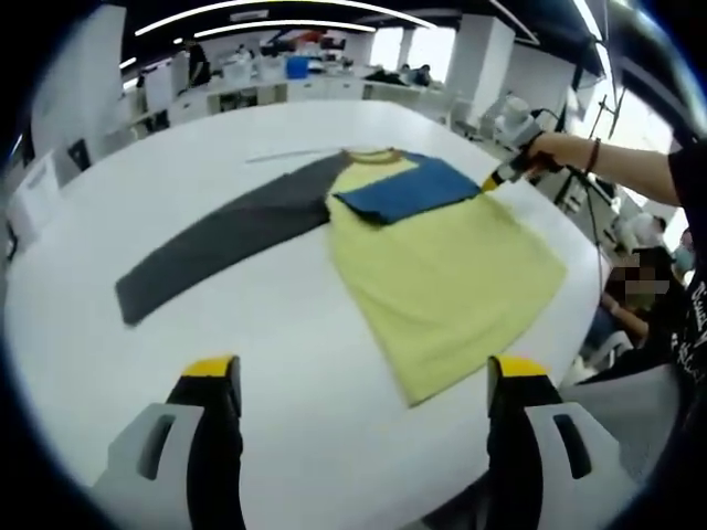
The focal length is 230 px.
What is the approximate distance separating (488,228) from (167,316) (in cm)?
45.1

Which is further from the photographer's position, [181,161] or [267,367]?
[181,161]

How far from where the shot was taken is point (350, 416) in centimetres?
14.9

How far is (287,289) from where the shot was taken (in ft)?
0.720

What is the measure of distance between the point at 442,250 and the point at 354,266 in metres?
0.119

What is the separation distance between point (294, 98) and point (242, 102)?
2506 mm

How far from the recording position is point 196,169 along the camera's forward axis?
1.194 ft

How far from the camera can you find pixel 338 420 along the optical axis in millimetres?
146

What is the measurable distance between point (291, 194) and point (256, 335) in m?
0.213

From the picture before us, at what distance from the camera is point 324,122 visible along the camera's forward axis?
0.608 metres

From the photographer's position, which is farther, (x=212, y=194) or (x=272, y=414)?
(x=212, y=194)

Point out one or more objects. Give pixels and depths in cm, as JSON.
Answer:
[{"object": "yellow shirt", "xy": [453, 287], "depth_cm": 24.8}, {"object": "white table", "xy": [276, 364], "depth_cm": 16.9}]

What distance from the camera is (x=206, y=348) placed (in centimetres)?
16.3

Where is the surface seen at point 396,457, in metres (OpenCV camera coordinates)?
(0.025, 0.148, 0.129)

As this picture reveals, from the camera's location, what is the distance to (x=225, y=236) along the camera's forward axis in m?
0.252

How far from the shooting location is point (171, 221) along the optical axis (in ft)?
0.851

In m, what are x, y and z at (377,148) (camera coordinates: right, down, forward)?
(0.034, -0.255, 0.494)

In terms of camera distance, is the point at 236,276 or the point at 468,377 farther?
the point at 236,276
